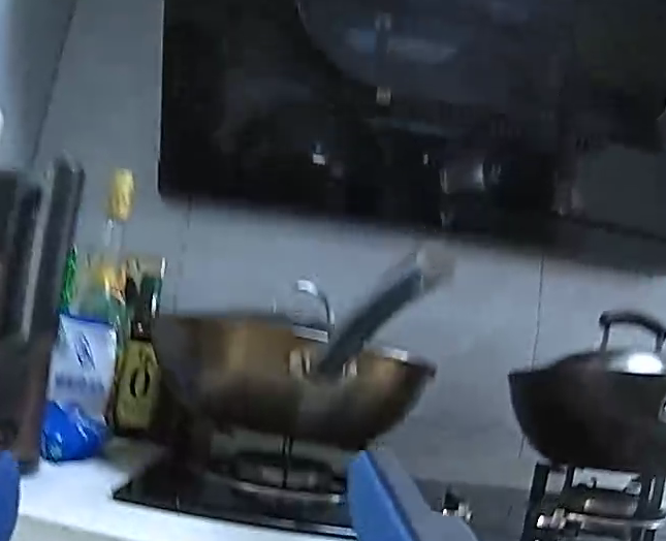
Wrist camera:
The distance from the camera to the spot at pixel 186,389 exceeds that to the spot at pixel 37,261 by 20.7cm.
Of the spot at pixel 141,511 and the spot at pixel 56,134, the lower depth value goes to the spot at pixel 141,511.
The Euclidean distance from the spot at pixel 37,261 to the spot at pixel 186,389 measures 25.5cm.
